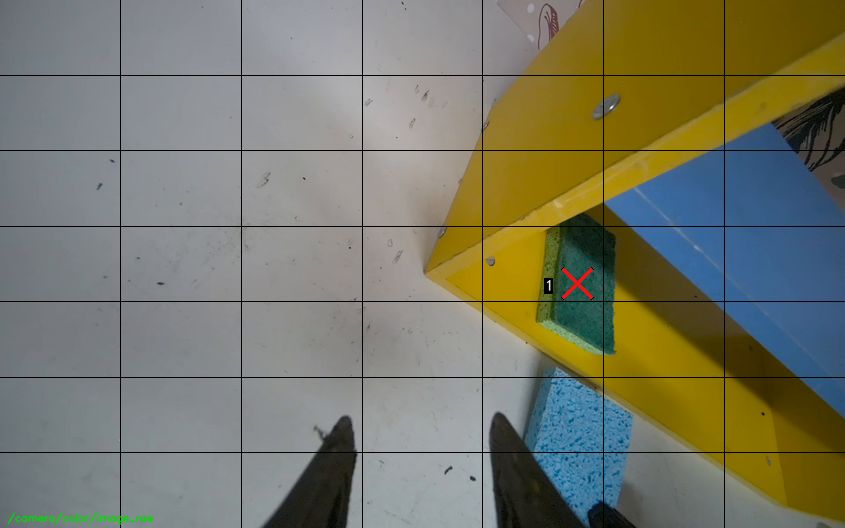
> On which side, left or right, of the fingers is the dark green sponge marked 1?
right
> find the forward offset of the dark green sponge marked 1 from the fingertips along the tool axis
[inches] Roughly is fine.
6
